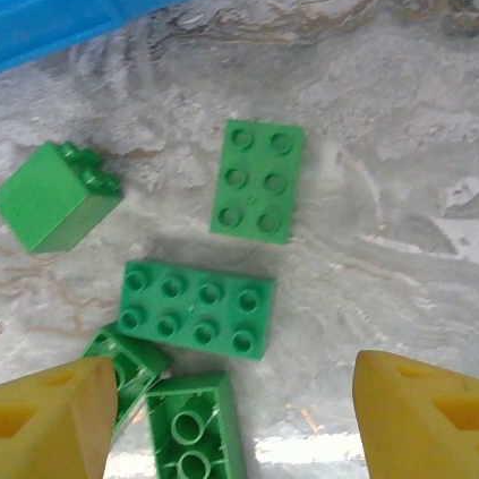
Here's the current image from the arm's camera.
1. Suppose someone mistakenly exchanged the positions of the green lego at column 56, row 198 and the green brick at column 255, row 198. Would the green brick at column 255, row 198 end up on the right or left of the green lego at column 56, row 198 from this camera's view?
left
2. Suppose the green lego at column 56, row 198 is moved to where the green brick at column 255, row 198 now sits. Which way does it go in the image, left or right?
right
